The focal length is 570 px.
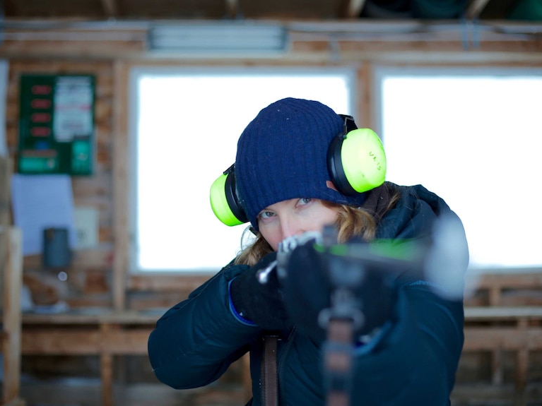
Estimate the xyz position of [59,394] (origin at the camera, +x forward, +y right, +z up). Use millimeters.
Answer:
(4574, -1730, -1563)

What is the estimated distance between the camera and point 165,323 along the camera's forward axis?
4.45 ft

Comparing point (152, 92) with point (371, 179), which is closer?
point (371, 179)

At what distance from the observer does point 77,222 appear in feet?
15.5

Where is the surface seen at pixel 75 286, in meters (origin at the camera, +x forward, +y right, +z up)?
(4.73, -1.65, -0.70)

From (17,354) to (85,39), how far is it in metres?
2.51

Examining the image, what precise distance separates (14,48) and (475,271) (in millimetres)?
4141

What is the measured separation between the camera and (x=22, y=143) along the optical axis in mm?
4664

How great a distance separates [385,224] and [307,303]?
0.50m

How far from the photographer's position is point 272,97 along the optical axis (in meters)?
4.83

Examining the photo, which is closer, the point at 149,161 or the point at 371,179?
the point at 371,179

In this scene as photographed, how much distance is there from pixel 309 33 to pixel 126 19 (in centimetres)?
152

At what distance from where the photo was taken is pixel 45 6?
16.0ft

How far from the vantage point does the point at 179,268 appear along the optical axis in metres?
4.73

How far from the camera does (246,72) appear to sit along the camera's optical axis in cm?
480

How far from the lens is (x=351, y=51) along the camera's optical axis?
4.68 m

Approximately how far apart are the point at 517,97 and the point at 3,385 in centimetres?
452

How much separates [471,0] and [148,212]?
319 cm

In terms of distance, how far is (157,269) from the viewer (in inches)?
187

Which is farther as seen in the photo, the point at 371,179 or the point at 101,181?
the point at 101,181

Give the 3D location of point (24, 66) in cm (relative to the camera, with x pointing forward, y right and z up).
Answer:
(474, -209, 116)
